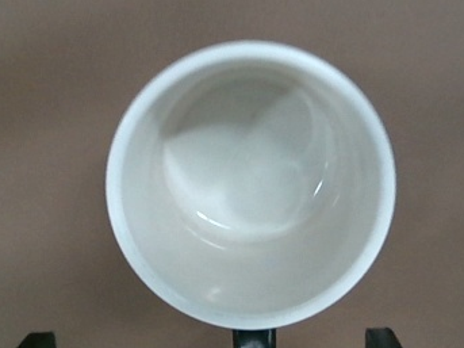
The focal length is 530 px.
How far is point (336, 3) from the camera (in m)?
0.247
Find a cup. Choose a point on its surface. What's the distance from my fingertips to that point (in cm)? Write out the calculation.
Where the fingertips would meet: at (211, 336), depth ~ 16.4 cm
Cup: at (250, 180), depth ~ 24.0 cm
Ahead = object depth - fingertip depth = 24.0 - 16.4 = 7.6 cm
Right of the fingertips ~ 1.3 cm
Down from the fingertips ~ -4.4 cm
Straight-line distance = sqrt(ahead**2 + right**2 + down**2) = sqrt(7.6**2 + 1.3**2 + (-4.4)**2) = 8.9 cm
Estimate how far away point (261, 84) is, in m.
0.234
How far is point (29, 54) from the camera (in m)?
0.253
